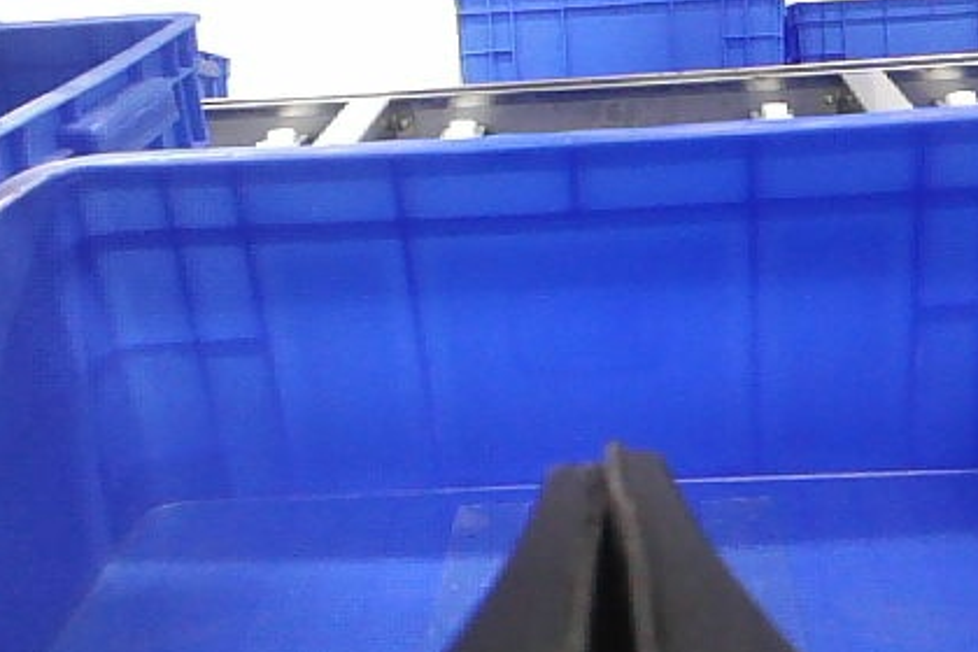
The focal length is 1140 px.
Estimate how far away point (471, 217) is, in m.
0.454
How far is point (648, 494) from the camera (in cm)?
10.4
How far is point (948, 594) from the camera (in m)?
0.423
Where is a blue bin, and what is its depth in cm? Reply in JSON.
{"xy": [972, 376], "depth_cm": 47.3}
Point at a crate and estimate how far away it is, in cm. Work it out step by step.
Pixel: (681, 24)
Opposite edges: (460, 38), (780, 17)
Span in pixels = √((780 - 460)² + (38 - 17)²) = 321 px
True span ≈ 42.3 cm
Distance from the camera = focal length · true span / span in pixels = 1140 · 42.3 / 321 = 150.2 cm
